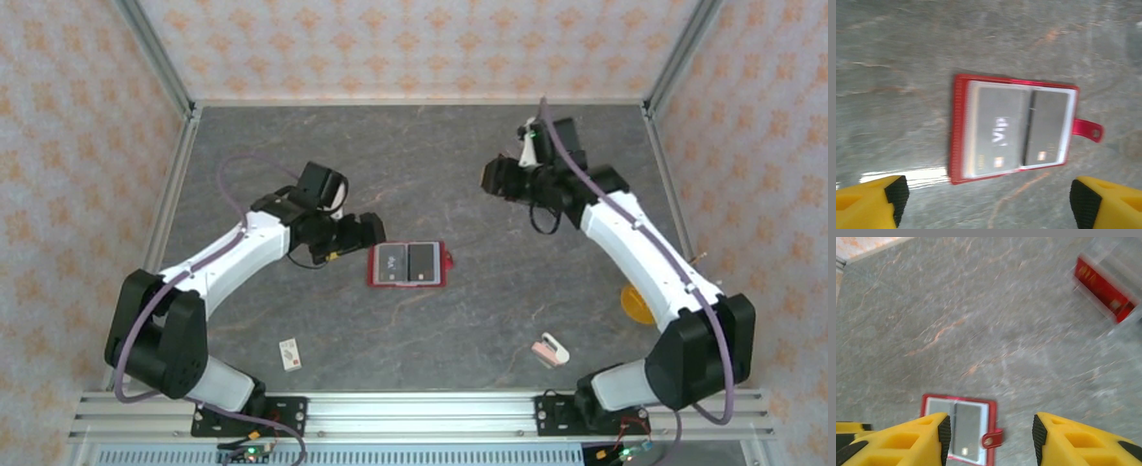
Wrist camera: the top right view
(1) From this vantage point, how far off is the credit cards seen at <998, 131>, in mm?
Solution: around 187 mm
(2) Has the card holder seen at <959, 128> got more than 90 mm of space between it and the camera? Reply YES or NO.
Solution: YES
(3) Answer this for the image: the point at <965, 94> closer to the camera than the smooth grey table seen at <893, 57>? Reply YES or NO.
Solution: NO
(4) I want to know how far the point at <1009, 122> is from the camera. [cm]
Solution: around 19.1 cm
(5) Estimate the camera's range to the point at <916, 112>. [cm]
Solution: around 15.9 cm
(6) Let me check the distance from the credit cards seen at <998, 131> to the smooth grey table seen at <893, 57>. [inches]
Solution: around 4.4 in
